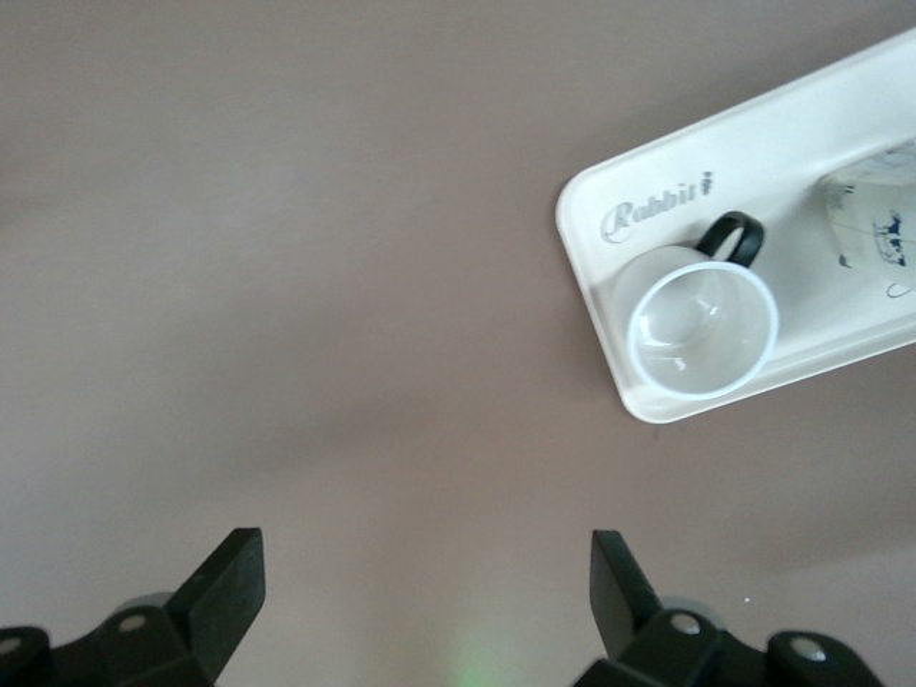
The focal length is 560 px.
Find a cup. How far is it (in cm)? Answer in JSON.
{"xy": [697, 318], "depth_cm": 44.4}
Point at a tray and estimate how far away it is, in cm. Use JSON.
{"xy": [754, 158], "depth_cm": 39.9}
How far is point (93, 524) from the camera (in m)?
0.566
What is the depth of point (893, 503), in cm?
48.8
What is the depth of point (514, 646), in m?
0.579
